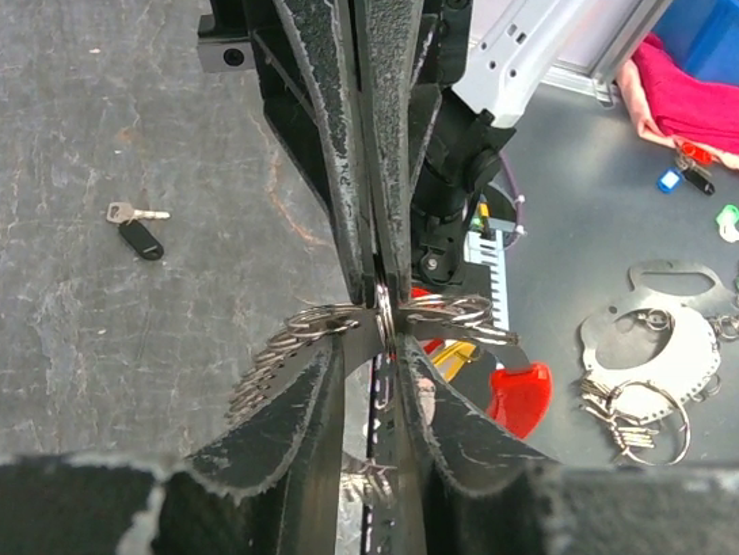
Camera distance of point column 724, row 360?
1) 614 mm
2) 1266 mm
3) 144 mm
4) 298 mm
1) 614 mm
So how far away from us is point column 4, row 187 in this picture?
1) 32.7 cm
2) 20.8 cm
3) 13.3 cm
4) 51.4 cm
4) 51.4 cm
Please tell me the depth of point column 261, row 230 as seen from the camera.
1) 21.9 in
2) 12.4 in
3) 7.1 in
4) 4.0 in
1) 21.9 in
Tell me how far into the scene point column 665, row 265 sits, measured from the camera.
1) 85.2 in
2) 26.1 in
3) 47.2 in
2) 26.1 in
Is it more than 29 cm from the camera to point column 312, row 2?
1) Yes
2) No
2) No
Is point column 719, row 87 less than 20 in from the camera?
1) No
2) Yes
1) No
